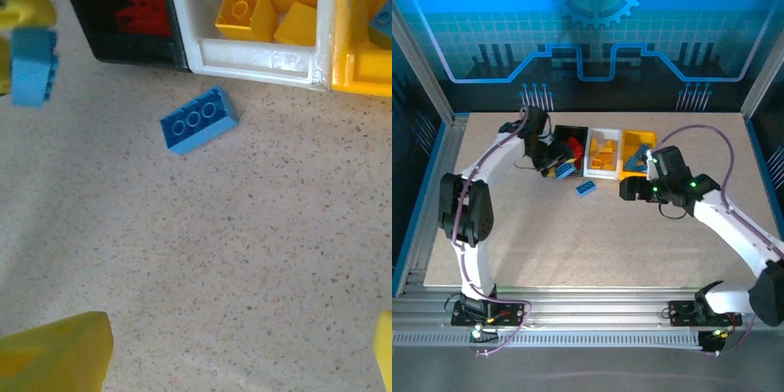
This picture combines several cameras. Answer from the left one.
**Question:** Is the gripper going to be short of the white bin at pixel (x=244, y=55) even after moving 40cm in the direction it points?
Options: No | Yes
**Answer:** No

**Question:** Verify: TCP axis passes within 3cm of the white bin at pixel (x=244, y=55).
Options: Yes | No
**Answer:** No

